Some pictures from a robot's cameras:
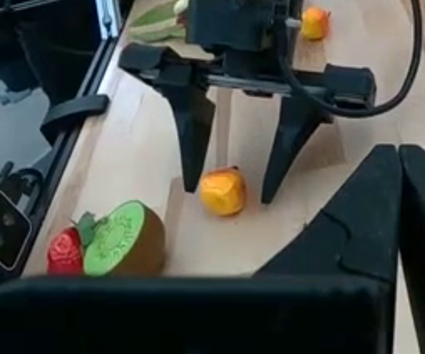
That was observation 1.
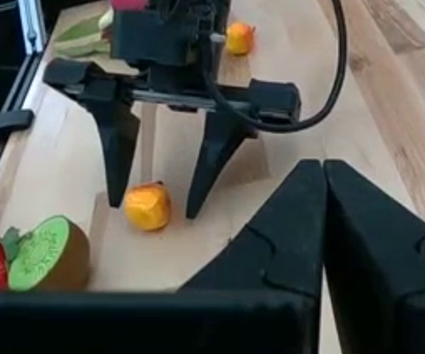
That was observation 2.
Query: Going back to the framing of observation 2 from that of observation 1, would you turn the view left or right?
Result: right
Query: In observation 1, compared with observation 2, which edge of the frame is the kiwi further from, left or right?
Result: left
